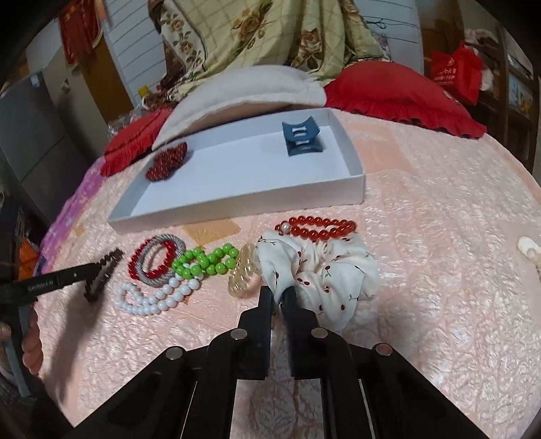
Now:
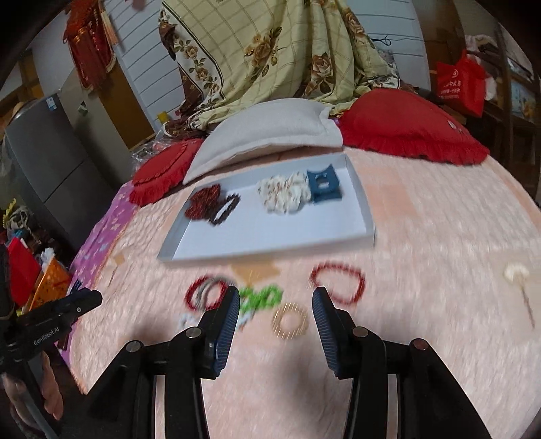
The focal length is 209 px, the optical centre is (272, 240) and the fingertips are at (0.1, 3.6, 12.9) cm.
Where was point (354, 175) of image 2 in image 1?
[338, 126]
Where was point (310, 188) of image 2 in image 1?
[285, 139]
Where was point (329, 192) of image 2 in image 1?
[307, 143]
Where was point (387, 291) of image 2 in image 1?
[385, 251]
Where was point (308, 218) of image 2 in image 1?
[280, 166]
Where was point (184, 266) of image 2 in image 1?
[134, 229]
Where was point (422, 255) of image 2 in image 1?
[426, 213]
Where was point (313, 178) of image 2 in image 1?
[290, 129]
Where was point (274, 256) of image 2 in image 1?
[234, 210]
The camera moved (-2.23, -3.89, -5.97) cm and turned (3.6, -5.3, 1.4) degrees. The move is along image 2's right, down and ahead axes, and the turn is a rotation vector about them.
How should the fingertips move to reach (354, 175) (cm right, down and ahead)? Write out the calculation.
In image 1: (338, 126)
Lens distortion: too large to triangulate
Estimated depth ≈ 31.2 cm
Right of the camera ≈ 13.5 cm
Down from the camera ≈ -10.7 cm
Offset = (right, down, depth) - fingertips = (13.5, -10.7, 31.2) - (0.1, 3.6, 12.9) = (13.4, -14.3, 18.3) cm
Would closing now pinch that exact spot? no
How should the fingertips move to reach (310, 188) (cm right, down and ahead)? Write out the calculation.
In image 1: (285, 139)
Lens distortion: too large to triangulate
Estimated depth ≈ 31.1 cm
Right of the camera ≈ 5.9 cm
Down from the camera ≈ -7.9 cm
Offset = (right, down, depth) - fingertips = (5.9, -7.9, 31.1) - (0.1, 3.6, 12.9) = (5.8, -11.5, 18.2) cm
Would closing now pinch that exact spot? no
